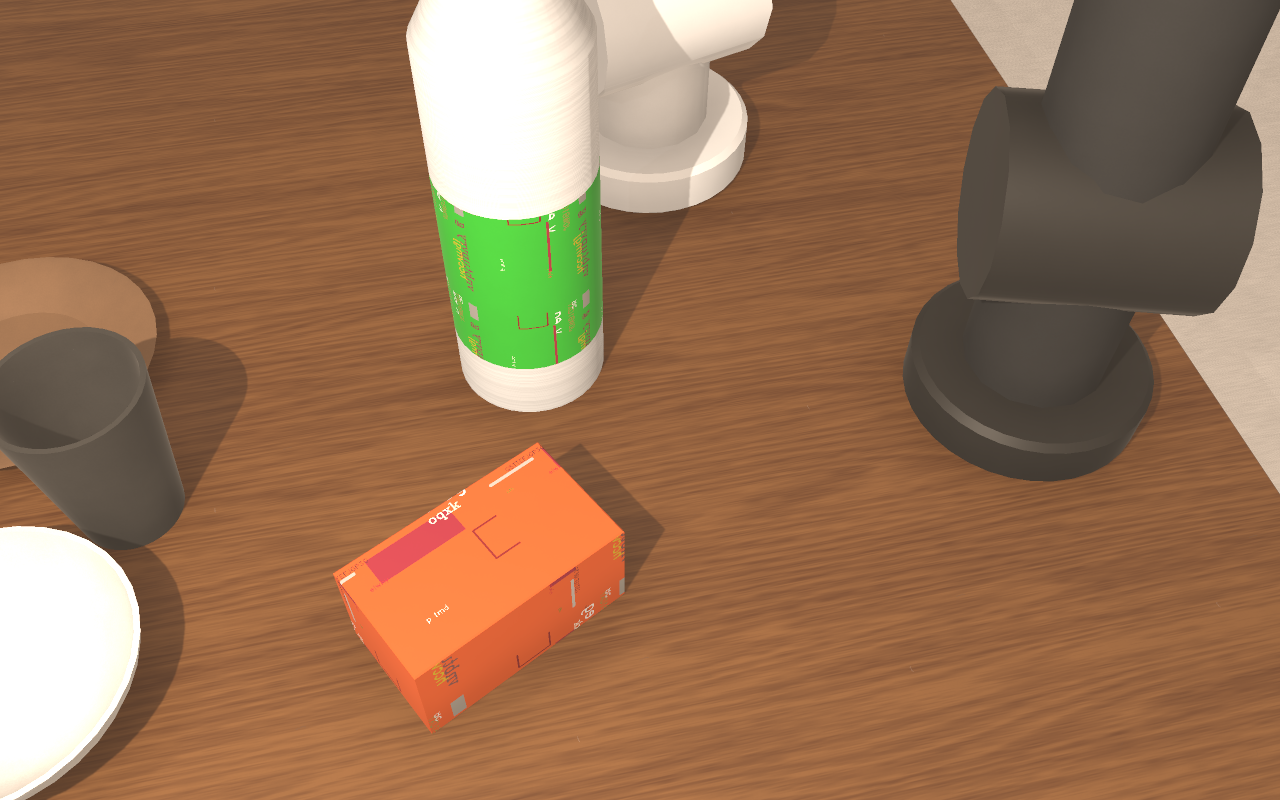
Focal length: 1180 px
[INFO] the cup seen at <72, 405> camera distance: 62.3 cm
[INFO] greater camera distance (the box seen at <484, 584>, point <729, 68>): point <729, 68>
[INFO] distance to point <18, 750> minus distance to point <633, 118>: -21.2 cm
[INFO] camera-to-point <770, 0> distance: 73.1 cm
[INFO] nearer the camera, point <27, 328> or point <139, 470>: point <139, 470>
